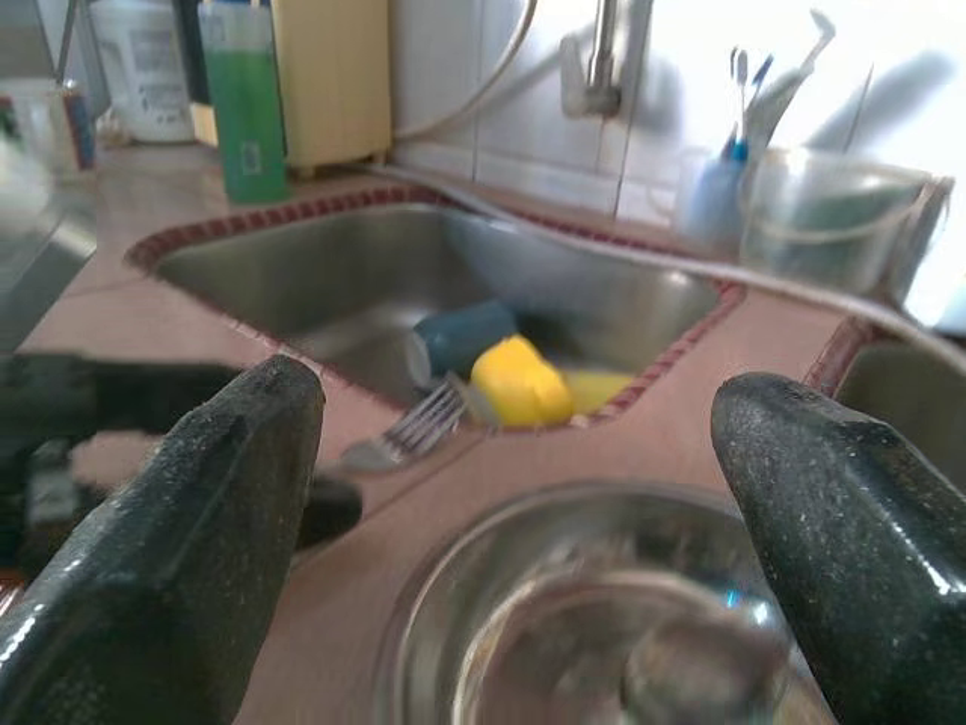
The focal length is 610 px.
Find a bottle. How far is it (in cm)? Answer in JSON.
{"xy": [236, 30], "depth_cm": 52.2}
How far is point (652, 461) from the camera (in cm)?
26.4
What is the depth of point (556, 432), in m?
0.278
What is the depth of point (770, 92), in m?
0.436
